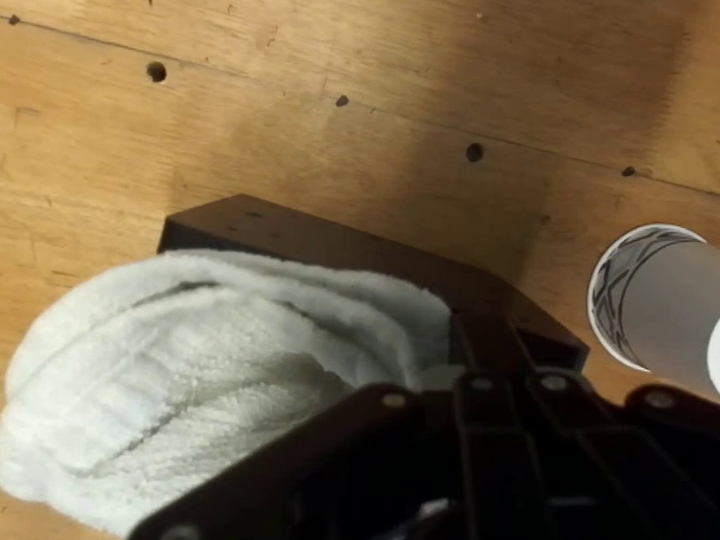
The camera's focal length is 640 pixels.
Pixel (399, 260) sits 27.9 cm from the camera.
Out of pixel (606, 159) and pixel (570, 390), the one further from the camera is pixel (606, 159).
The camera sees pixel (139, 176) at a depth of 31.5 cm.
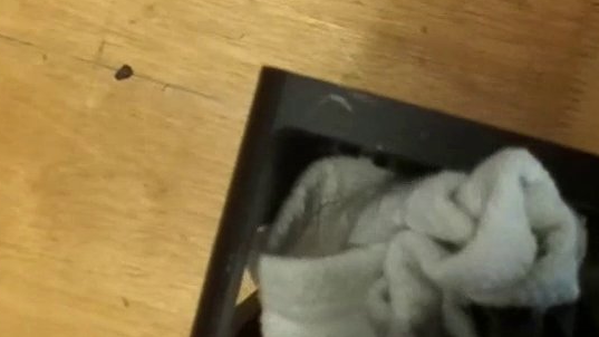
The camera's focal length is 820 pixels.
Pixel (21, 122) sits 30.4 cm from the camera.
Out of pixel (380, 63) and pixel (577, 266), the one further from the camera is pixel (380, 63).
The camera sees pixel (170, 8) at a depth of 29.9 cm.
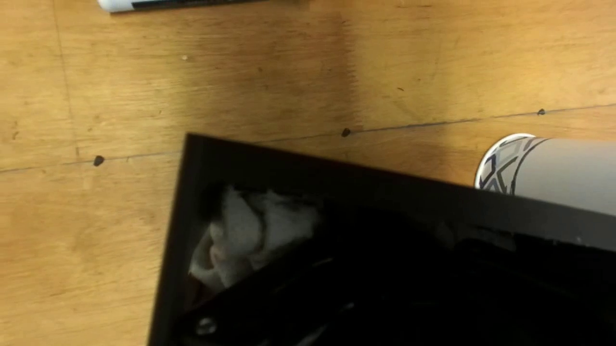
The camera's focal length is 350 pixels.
Pixel (593, 70) sits 25.7 cm from the camera.
Out of pixel (463, 114) and pixel (119, 301), the one further from the camera is pixel (463, 114).
The camera sees pixel (464, 104) at a depth of 24.0 cm.
